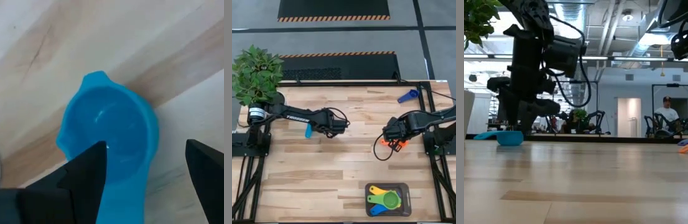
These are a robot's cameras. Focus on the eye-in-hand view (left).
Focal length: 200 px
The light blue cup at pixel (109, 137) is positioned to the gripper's left.
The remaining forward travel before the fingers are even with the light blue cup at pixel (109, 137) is 4.6 centimeters.
